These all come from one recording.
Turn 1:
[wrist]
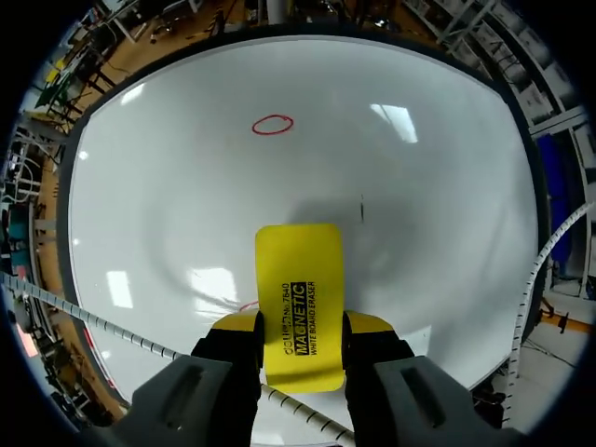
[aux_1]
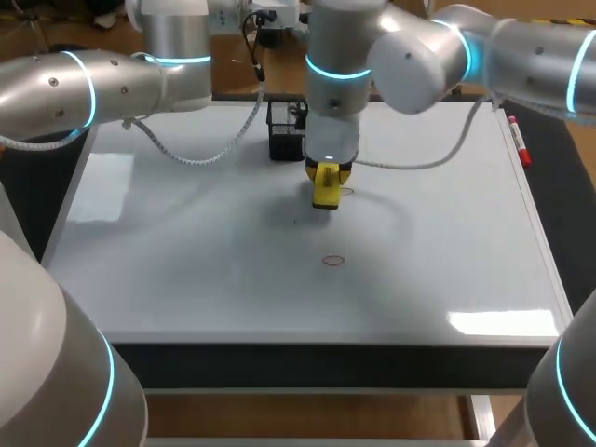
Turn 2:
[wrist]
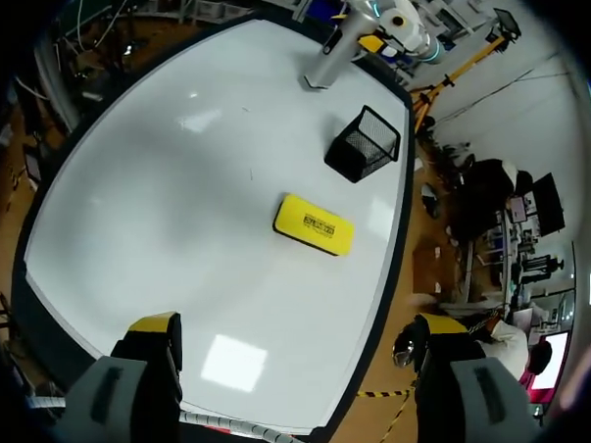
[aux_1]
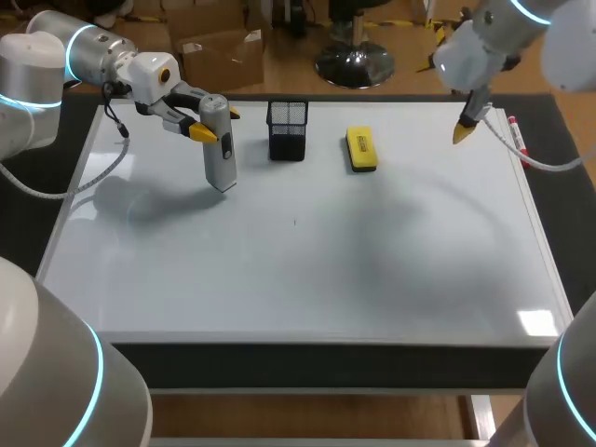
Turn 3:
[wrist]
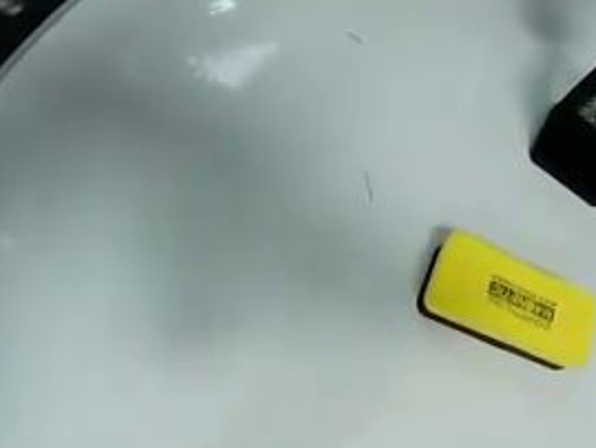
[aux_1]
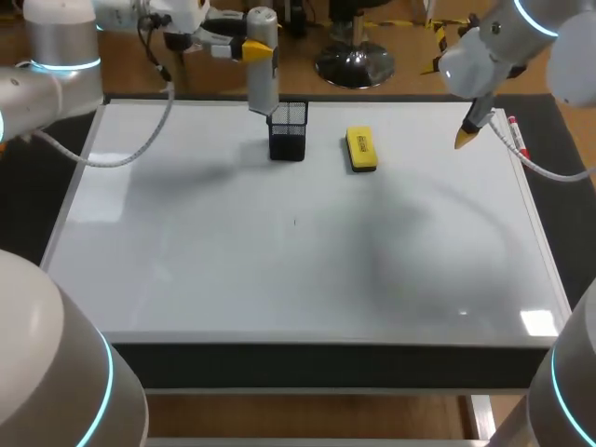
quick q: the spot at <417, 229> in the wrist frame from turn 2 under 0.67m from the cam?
no
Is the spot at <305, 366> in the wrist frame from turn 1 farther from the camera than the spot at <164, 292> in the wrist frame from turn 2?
no
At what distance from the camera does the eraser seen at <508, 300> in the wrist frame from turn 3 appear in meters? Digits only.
0.241
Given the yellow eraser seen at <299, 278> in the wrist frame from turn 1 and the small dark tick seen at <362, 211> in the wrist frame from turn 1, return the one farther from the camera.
small dark tick
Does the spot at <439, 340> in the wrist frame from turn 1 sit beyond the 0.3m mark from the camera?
no
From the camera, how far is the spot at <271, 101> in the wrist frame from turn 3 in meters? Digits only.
0.312
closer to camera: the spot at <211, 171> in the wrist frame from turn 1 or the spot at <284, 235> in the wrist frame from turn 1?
spot at <284, 235> in the wrist frame from turn 1
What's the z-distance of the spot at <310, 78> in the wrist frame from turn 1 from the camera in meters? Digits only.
0.163
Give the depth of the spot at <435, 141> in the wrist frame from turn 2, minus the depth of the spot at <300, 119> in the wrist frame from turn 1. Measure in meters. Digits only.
2.019
